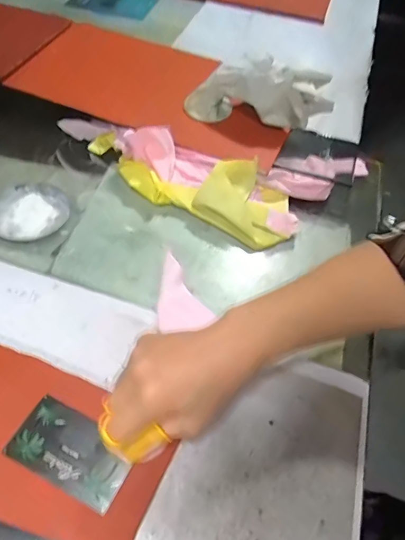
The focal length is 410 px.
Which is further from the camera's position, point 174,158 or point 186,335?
point 174,158

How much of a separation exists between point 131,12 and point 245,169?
1.583 ft

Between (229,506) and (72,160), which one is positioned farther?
(72,160)

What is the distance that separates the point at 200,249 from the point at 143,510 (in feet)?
0.814

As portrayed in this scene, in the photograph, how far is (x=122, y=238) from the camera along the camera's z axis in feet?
1.443

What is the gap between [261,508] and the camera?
0.958ft

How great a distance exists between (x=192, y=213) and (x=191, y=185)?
0.134 feet

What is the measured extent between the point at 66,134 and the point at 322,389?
1.452ft

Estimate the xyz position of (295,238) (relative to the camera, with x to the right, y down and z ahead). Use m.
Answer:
(0.103, -0.035, 0.459)

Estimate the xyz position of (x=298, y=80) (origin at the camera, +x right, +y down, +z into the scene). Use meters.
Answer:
(0.141, -0.279, 0.606)

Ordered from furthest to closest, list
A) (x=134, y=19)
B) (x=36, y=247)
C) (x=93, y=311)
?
(x=134, y=19), (x=36, y=247), (x=93, y=311)

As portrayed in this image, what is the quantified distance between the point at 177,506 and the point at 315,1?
1.034 m

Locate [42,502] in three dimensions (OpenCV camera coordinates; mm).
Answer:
(-108, 156, 276)

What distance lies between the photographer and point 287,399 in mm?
340

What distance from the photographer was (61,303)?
38.3 centimetres

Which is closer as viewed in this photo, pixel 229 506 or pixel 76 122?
pixel 229 506

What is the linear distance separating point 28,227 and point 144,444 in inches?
10.60

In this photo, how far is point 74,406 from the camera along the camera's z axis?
0.318 m

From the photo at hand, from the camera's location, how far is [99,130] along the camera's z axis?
0.538 m

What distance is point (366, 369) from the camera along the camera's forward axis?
37.4 cm

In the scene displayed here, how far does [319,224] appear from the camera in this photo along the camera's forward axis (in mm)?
487

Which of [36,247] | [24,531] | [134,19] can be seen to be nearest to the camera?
[24,531]

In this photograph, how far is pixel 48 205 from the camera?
0.459m
